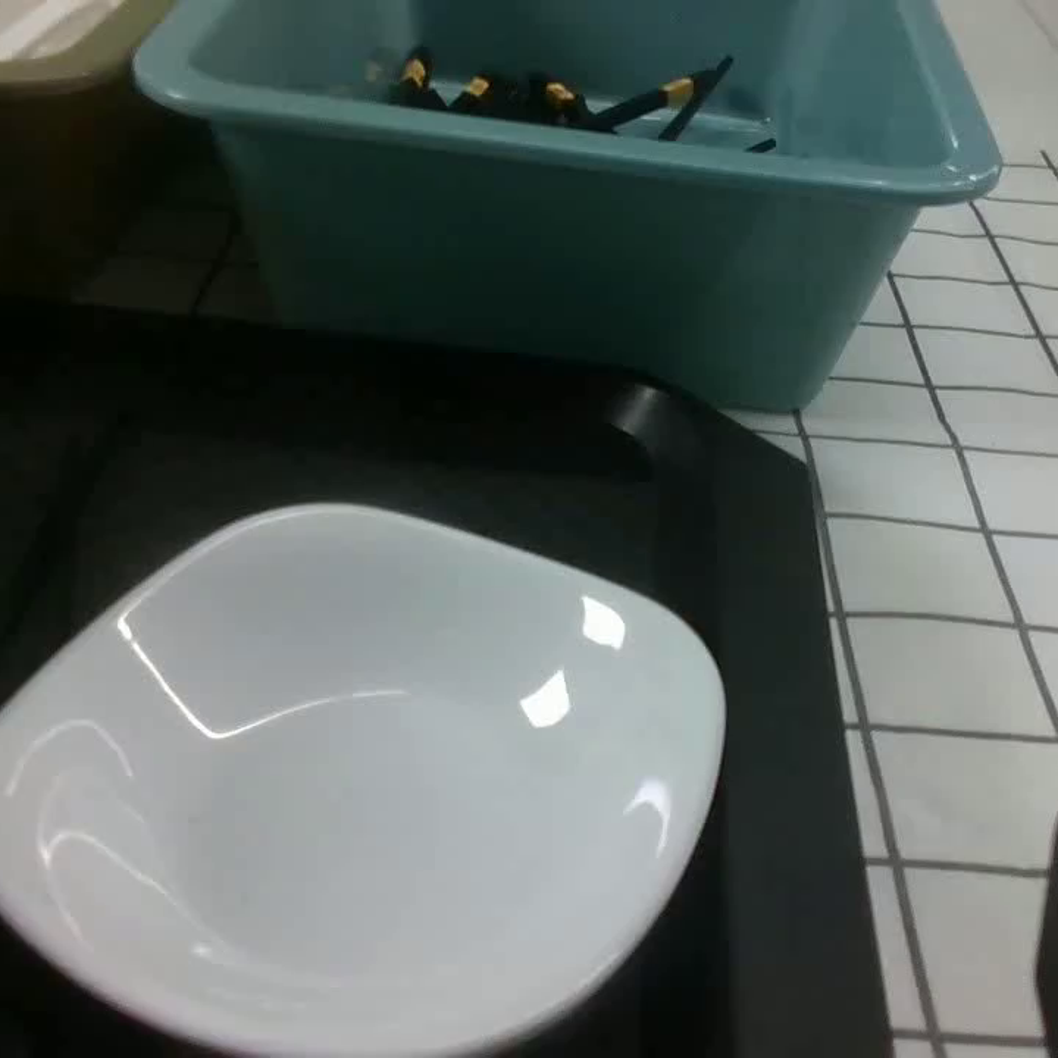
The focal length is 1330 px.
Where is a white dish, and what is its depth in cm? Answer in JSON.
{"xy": [337, 788], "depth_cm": 27.3}
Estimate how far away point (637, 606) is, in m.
0.293
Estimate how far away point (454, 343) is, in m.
0.406
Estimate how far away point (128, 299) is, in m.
0.437
